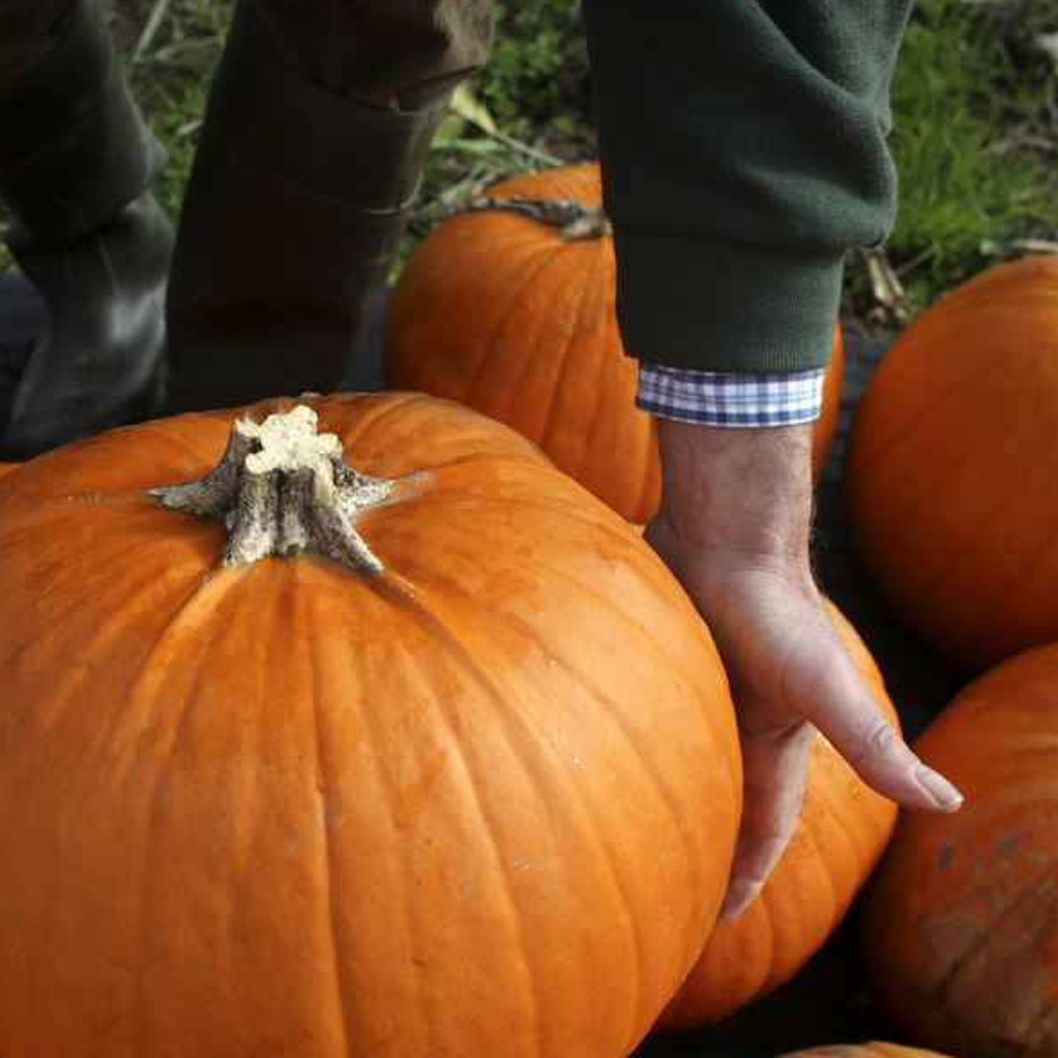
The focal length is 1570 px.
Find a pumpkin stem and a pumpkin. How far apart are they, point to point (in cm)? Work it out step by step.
Pumpkin stem: pixel (283, 493), depth ≈ 55.7 cm
Pumpkin: pixel (304, 794), depth ≈ 51.4 cm
Difference in the image plane ≈ 10.2 cm
Depth difference = 55.7 - 51.4 = 4.3 cm
Distance = √(difference in the image plane² + depth difference²) = √(10.2² + 4.3²) = 11.1 cm
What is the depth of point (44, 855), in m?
0.529
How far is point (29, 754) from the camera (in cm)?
53.3
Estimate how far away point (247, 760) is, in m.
0.516
